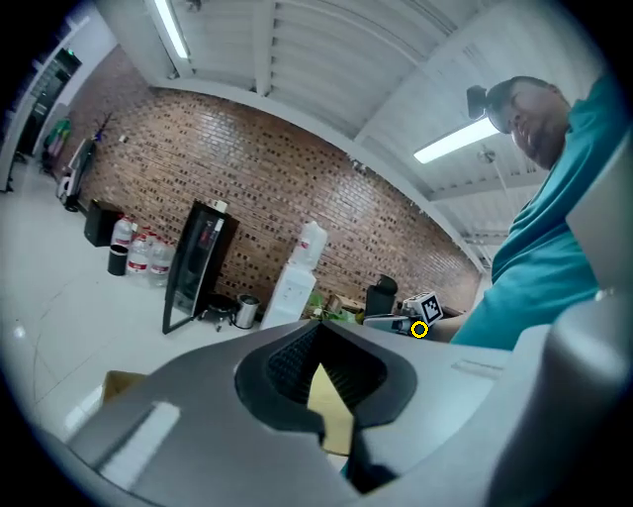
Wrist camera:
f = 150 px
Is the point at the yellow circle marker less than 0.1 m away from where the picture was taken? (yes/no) no
